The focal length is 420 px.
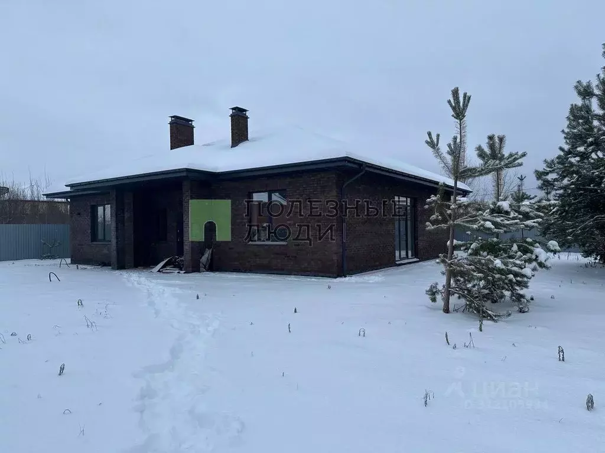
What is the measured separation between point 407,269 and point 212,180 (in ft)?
20.7

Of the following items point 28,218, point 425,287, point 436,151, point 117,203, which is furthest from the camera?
point 28,218

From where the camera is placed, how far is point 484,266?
19.2ft

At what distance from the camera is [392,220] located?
513 inches

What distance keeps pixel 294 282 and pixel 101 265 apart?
9301mm

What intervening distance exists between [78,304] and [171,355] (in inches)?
136

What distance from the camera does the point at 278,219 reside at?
1131cm

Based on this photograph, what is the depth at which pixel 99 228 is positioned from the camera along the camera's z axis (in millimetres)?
16031

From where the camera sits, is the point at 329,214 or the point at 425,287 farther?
the point at 329,214

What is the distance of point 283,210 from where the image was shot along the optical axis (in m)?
11.2

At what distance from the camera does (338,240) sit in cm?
1049

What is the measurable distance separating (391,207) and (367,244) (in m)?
1.81

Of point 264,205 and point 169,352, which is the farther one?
point 264,205

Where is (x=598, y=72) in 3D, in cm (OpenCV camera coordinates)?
(764, -398, 1075)

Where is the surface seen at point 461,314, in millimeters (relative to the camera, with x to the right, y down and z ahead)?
(2320, 1283, 6098)

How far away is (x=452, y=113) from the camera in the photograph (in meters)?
5.97

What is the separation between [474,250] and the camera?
6.23 meters

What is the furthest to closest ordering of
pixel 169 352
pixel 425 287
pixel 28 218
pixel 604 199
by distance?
pixel 28 218
pixel 604 199
pixel 425 287
pixel 169 352

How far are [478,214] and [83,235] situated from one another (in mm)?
15023

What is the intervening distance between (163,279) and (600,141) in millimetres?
11608

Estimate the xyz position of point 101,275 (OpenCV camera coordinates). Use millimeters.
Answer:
(-5756, 1412, 11930)

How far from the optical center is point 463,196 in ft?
61.1

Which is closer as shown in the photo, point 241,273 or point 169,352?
point 169,352
